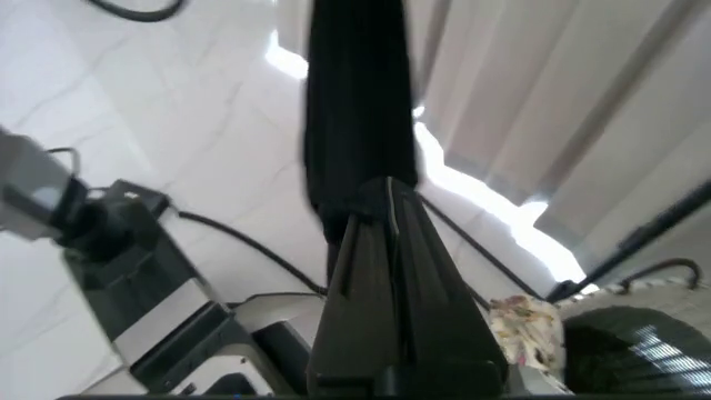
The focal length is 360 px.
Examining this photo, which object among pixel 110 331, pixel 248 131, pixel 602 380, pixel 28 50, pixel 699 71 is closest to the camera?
pixel 110 331

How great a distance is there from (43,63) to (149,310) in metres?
1.827

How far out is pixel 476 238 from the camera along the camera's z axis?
1.230 meters

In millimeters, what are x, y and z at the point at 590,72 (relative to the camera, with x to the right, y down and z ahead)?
(603, -320, 895)

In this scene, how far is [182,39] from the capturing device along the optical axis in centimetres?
177.1

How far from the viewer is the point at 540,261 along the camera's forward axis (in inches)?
46.18

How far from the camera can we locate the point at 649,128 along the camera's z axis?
853 millimetres

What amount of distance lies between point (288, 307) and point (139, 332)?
0.340 m

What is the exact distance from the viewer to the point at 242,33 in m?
1.782

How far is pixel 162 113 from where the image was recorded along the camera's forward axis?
4.914 ft

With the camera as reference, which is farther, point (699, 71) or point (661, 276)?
point (699, 71)

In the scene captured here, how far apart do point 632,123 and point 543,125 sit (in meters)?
0.223

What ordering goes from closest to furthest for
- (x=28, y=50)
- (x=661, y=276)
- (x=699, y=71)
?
(x=661, y=276)
(x=699, y=71)
(x=28, y=50)

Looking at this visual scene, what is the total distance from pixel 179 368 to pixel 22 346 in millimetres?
838

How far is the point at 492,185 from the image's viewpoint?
1.307 meters

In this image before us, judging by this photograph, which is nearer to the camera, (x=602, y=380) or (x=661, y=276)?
(x=661, y=276)

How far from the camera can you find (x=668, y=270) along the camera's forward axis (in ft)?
2.029

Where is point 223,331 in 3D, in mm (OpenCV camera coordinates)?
(-190, 196, 535)

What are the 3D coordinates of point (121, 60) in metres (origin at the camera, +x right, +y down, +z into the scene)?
(-1.086, -0.660, 1.690)

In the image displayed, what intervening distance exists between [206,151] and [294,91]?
1.514ft

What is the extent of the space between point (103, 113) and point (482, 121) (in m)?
1.512

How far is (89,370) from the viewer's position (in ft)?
3.089

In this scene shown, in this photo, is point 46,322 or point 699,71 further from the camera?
point 46,322
